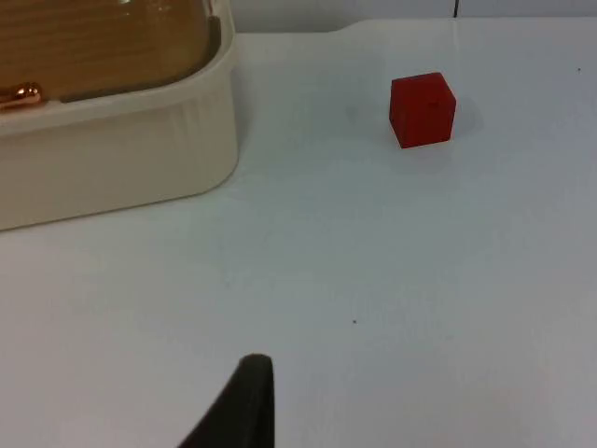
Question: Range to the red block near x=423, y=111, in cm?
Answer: It's about 53.8 cm away.

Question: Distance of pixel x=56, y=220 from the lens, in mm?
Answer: It's roughly 535 mm from the lens.

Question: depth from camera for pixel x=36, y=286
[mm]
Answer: Its depth is about 490 mm.

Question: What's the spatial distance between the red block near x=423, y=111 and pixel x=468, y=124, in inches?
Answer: ~3.0 in

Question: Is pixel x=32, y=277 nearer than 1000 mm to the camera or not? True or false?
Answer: True

